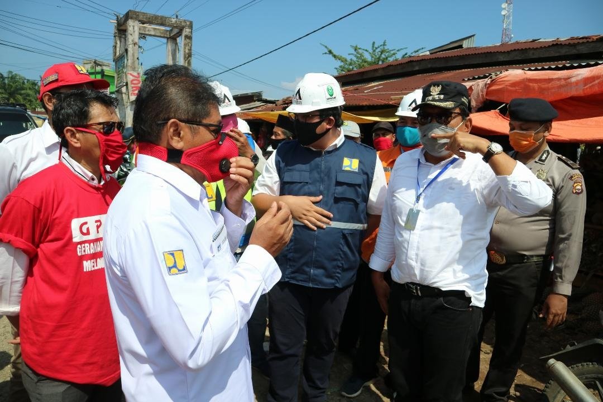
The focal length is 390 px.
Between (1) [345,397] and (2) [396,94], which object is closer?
(1) [345,397]

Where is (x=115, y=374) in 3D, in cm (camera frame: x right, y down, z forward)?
(-92, 86, 193)

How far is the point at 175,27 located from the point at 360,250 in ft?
49.5

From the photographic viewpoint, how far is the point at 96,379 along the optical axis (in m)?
1.86

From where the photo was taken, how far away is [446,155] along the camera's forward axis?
7.41 feet

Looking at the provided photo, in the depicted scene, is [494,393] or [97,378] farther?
[494,393]

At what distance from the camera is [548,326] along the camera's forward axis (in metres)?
2.84

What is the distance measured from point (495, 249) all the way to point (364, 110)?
561 cm

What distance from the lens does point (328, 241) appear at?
2582mm

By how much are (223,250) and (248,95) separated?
18516 mm

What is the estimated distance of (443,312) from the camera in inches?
84.1

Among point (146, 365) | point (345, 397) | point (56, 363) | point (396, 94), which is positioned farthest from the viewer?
point (396, 94)

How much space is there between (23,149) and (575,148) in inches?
262

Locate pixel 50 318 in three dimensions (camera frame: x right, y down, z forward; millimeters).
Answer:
(-1160, 543, 1808)

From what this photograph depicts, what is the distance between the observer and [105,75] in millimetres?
22828

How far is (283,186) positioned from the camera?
2.74 meters

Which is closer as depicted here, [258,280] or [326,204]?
[258,280]

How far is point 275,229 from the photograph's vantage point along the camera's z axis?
4.69 ft

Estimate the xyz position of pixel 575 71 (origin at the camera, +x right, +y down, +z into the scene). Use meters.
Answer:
(2.63, -1.25, 3.75)

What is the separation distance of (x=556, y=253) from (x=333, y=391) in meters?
2.08

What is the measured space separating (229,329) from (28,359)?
50.4 inches

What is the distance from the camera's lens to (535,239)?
2.84 m

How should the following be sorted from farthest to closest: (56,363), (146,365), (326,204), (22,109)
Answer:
1. (22,109)
2. (326,204)
3. (56,363)
4. (146,365)
